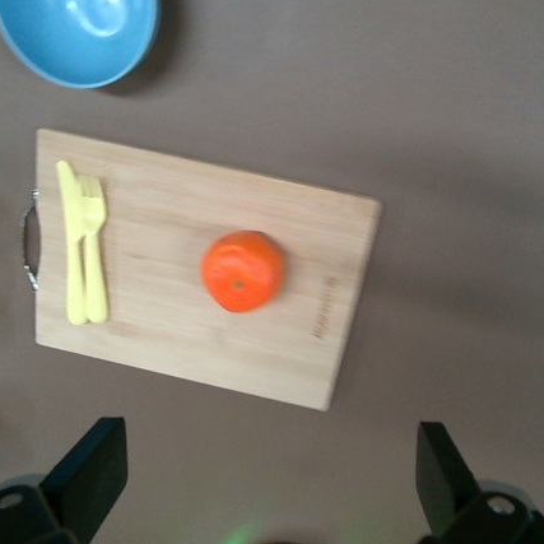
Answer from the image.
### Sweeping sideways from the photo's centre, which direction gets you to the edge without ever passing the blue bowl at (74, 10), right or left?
right

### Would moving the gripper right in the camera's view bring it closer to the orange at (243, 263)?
no

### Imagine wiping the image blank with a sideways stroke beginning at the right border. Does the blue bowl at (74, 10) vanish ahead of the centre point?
no

